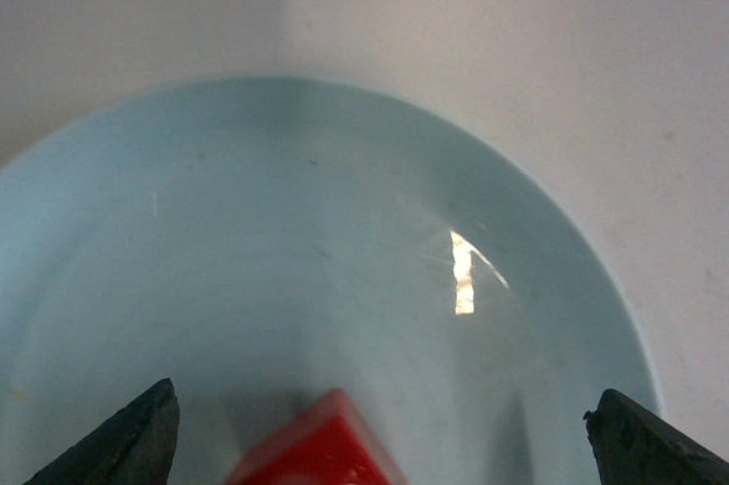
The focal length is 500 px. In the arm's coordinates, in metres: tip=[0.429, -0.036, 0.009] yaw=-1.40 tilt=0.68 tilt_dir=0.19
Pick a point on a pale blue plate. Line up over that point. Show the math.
Pale blue plate: pixel (239, 238)
Spot straight below the gripper: (378, 391)
Offset right in the image ~ -0.038 m
Offset up in the image ~ 0.040 m
Image right, in the arm's axes = (cos(yaw), sin(yaw)) = (cos(-1.40), sin(-1.40)) = (0.170, -0.985)
Image up, in the arm's axes = (-sin(yaw), cos(yaw)) = (0.985, 0.170)
Move = offset right * image right + offset up * image up = -0.038 * (0.170, -0.985) + 0.040 * (0.985, 0.170) = (0.033, 0.044) m
Goal = tip + move = (0.429, -0.036) + (0.033, 0.044) = (0.462, 0.008) m
Distance to move = sqrt(0.033**2 + 0.044**2) = 0.055 m
Lined up already (within 0.02 m)? 0.055 >= 0.02, so no
